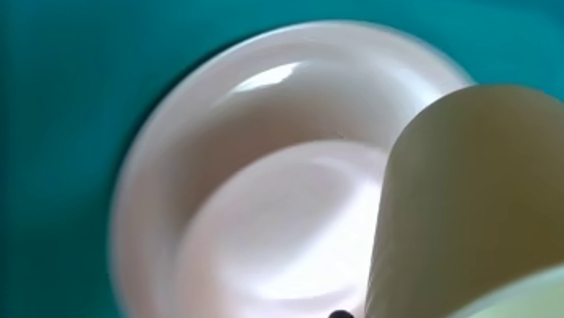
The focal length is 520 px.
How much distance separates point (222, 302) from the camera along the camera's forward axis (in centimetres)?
24.2

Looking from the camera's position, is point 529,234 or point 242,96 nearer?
point 529,234

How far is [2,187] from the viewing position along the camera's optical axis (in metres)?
0.227

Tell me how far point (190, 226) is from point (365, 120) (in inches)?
3.57

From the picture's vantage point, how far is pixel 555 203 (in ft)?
0.221

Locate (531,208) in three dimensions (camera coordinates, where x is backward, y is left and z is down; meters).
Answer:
(-0.069, -0.035, 0.007)

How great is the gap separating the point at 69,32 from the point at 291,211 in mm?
119

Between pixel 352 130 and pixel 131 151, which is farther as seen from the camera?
pixel 352 130

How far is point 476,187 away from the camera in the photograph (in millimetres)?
81

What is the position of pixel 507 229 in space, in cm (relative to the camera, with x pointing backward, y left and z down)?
(-6.7, -3.1, 1.0)

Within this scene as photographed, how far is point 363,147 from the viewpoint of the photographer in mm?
243

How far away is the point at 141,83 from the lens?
0.230m

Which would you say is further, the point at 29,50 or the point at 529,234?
the point at 29,50

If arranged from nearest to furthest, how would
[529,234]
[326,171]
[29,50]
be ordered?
[529,234] < [29,50] < [326,171]

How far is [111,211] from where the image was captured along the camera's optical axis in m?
0.238

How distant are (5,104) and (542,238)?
214mm

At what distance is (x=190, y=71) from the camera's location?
0.232 meters

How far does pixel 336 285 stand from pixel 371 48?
0.118 m

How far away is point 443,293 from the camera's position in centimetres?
6.6

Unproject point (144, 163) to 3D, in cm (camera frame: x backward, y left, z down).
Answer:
(-22.4, 5.5, 0.2)

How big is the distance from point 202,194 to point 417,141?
13.8 cm

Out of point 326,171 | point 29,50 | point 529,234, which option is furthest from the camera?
point 326,171

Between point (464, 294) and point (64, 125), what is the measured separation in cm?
20.1
